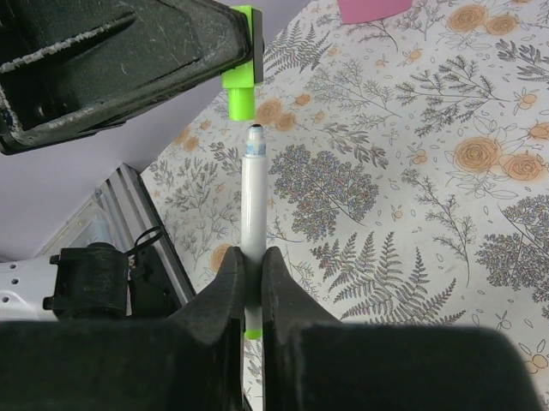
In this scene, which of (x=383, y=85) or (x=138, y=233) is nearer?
(x=383, y=85)

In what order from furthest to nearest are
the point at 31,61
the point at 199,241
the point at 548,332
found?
the point at 199,241
the point at 548,332
the point at 31,61

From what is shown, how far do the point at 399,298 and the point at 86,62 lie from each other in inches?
12.53

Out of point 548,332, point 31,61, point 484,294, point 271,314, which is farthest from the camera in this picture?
point 484,294

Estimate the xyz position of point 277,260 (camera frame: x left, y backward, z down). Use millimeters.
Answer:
(-1, -124, 19)

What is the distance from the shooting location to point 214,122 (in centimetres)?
58.9

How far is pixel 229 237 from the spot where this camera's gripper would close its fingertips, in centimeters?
33.3

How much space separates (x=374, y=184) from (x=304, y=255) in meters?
0.109

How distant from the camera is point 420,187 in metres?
0.382

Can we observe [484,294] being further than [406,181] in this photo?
No

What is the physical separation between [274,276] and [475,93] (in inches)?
14.97

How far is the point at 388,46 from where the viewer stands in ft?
1.566

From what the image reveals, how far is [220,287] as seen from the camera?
98 millimetres

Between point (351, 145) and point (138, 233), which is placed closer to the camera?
point (351, 145)

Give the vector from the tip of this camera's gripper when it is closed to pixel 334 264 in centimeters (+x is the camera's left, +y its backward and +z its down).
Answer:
(-7.0, -24.5, 4.2)

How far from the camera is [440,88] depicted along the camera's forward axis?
0.418 meters

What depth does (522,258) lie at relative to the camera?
31.5 cm

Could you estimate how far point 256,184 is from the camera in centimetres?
12.7

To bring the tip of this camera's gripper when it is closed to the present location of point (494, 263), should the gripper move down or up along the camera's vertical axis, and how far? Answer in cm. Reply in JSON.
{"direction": "down", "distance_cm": 3.0}

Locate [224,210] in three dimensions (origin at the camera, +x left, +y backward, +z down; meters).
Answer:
(0.068, -0.501, 0.007)

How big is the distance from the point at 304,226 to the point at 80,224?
0.453 metres

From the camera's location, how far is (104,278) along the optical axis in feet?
1.236

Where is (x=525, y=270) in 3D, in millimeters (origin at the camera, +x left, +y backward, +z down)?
(-205, -311, 53)

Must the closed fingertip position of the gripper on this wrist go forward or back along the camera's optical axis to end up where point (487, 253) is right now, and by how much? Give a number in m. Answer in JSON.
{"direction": "forward", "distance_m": 0.180}

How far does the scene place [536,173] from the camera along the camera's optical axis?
336 millimetres

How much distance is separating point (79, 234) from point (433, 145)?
1.933 ft

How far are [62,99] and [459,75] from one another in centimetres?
41.0
